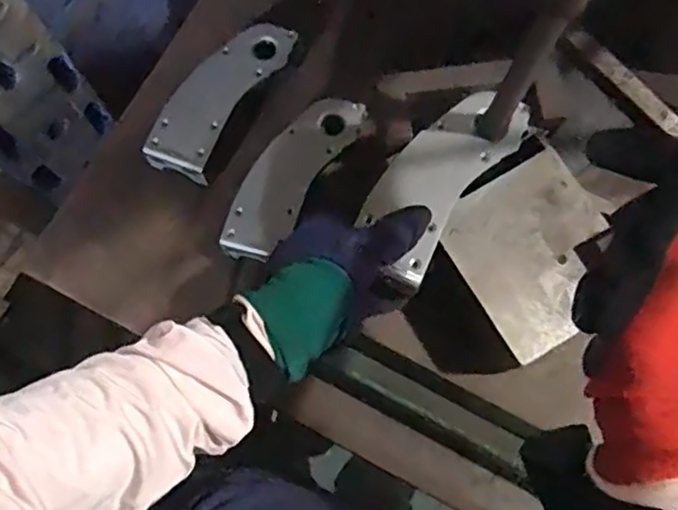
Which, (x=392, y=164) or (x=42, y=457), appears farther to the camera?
(x=392, y=164)

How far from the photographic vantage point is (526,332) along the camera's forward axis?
46.3 centimetres

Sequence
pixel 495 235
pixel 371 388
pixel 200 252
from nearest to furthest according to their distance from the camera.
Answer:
1. pixel 495 235
2. pixel 371 388
3. pixel 200 252

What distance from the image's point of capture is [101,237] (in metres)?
0.620

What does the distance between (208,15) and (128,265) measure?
0.929 feet

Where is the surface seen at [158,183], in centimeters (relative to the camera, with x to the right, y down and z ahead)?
(-17.5, -6.9, 62.7)

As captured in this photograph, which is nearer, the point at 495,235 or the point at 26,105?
the point at 495,235

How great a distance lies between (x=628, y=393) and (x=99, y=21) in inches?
36.31

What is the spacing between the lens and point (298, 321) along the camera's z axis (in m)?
0.416

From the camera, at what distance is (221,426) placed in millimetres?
388

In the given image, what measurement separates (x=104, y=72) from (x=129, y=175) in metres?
0.478

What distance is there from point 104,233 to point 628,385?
506mm

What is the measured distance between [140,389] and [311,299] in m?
0.119

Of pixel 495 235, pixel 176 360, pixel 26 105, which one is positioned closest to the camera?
pixel 176 360

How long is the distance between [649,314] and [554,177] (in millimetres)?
263

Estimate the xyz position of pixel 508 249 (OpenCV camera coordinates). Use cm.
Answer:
(12.7, -0.4, 48.2)

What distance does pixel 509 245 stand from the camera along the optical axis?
19.01 inches

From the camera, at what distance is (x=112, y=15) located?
964mm

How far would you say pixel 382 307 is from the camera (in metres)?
0.519

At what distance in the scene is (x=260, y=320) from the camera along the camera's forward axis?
1.315ft

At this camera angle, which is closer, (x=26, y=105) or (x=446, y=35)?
(x=446, y=35)

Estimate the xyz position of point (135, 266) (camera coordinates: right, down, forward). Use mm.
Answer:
(-193, 11, 612)

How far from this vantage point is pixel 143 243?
617 millimetres
